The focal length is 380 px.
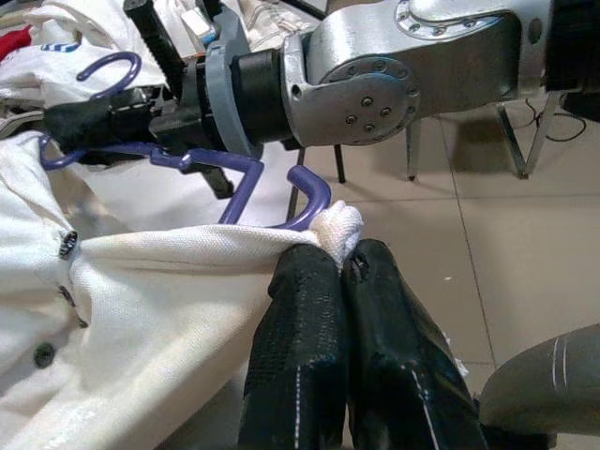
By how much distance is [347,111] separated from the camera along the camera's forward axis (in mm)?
182

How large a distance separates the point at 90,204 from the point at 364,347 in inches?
9.61

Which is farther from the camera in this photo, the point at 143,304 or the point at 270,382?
the point at 143,304

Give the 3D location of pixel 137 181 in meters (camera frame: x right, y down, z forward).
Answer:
(-0.153, -0.042, 0.347)

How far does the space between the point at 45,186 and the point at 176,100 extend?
3.25 inches

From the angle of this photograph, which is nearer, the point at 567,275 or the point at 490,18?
the point at 490,18

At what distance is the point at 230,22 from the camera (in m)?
0.202

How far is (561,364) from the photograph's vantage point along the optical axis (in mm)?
386

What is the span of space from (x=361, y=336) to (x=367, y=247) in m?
0.027

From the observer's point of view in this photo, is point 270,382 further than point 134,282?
No

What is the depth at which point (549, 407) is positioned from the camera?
0.402m

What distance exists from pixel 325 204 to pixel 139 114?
0.455 feet

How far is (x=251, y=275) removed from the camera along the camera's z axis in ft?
0.323

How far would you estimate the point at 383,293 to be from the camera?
69 millimetres

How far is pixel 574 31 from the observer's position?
14.7cm

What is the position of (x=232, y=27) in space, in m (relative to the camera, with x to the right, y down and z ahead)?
(-0.037, -0.105, 0.198)

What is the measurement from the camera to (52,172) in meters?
0.217
